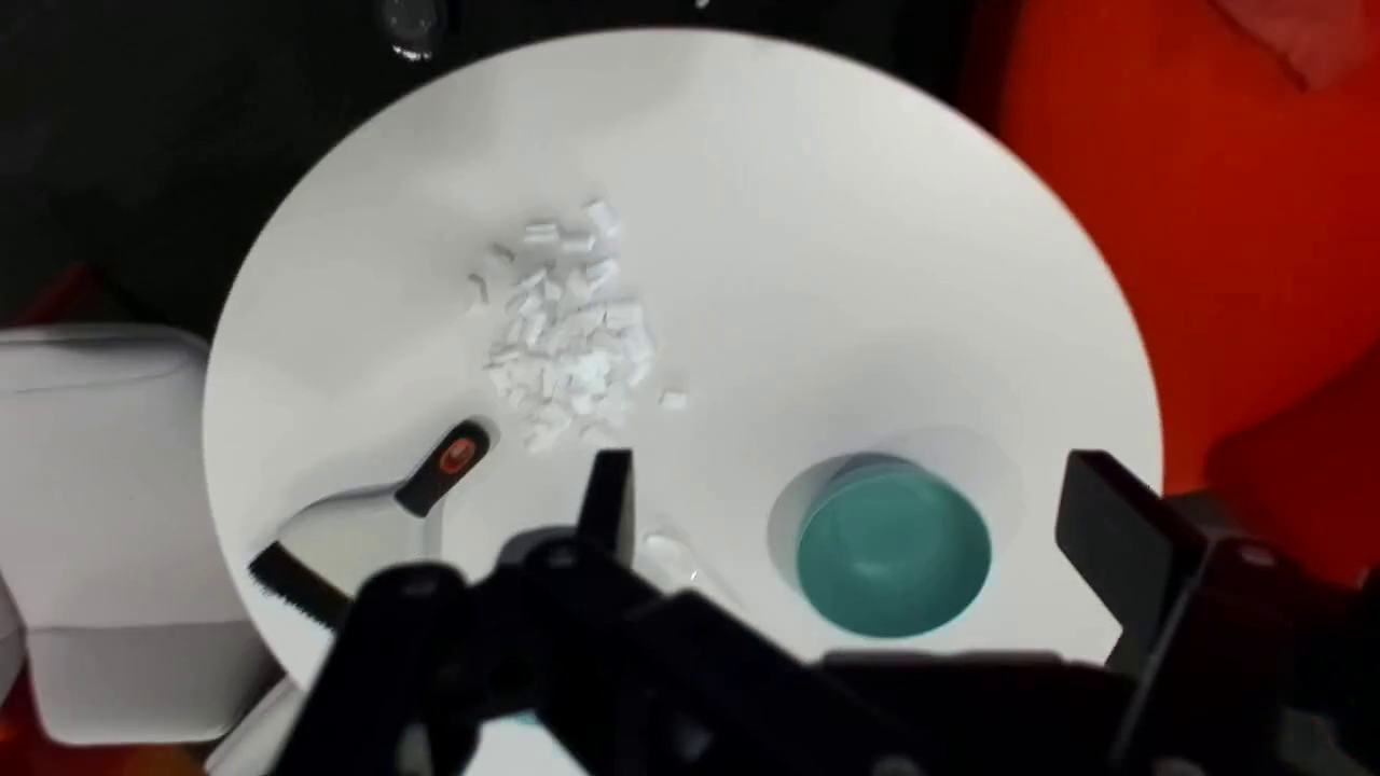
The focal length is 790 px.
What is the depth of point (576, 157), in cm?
63.9
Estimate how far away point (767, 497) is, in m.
0.75
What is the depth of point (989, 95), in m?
1.02
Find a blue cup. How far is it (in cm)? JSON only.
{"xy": [893, 551], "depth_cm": 75.2}
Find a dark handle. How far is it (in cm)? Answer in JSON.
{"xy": [461, 448], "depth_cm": 71.6}
